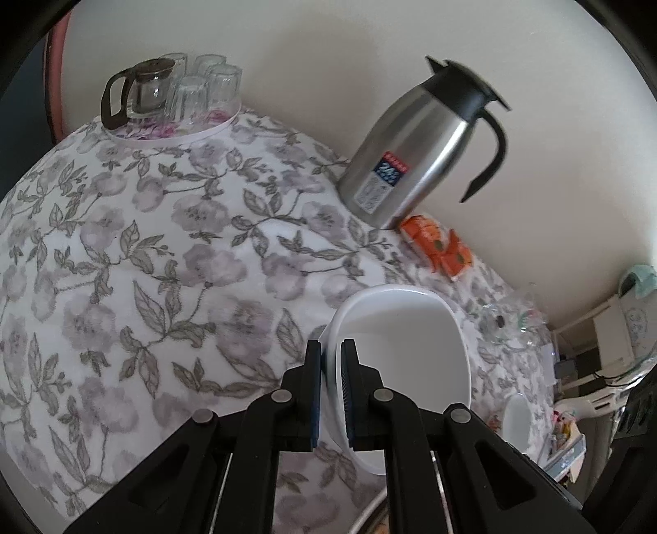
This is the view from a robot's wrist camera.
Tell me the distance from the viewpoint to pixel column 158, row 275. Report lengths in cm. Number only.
21.5
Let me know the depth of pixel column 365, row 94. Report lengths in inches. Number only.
13.9
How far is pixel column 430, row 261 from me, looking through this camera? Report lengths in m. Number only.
0.376
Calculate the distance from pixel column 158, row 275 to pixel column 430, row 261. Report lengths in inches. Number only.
14.7
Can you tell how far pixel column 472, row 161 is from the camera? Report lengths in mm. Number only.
374
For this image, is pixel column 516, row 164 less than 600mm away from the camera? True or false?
True.
